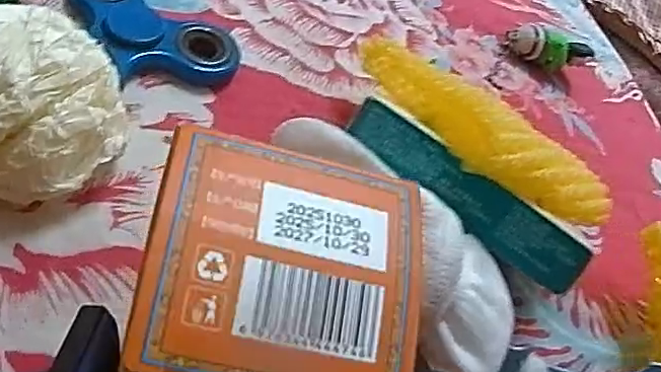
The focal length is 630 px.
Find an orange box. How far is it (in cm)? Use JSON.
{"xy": [275, 263], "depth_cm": 9.2}
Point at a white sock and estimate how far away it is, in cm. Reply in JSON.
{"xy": [468, 291], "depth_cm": 15.5}
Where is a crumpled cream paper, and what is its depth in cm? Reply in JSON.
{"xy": [2, 109], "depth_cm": 14.6}
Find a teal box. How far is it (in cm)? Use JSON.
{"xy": [468, 190], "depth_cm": 17.7}
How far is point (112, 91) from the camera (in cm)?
16.8
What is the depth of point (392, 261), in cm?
9.6
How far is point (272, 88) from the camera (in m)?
0.230
